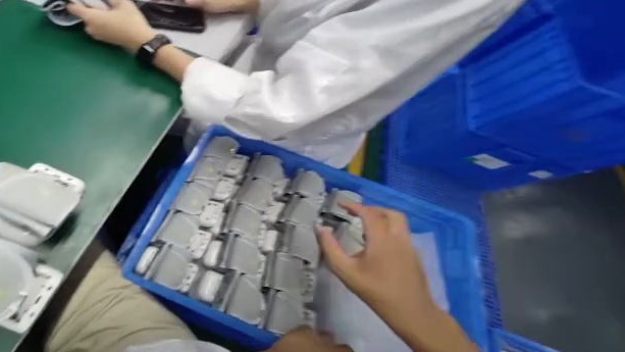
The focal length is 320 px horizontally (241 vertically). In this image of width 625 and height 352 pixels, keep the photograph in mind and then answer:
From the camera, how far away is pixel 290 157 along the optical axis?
710mm

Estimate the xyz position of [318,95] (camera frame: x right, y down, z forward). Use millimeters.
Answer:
(7, -109, 378)

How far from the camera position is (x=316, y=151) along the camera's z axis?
0.751 meters

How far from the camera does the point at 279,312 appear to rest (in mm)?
539

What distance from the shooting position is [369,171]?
1872 mm

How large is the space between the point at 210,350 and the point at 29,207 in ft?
1.034

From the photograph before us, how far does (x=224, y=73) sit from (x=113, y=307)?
0.404 meters

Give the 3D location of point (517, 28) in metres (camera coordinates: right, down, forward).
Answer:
(0.666, -0.726, 1.696)

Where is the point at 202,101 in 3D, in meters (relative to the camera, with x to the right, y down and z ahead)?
(-0.119, -0.121, 0.392)

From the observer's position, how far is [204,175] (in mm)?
557

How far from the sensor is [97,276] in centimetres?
36.4

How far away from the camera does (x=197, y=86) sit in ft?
1.244

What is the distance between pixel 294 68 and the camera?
0.396 m

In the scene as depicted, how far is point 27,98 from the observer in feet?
1.164
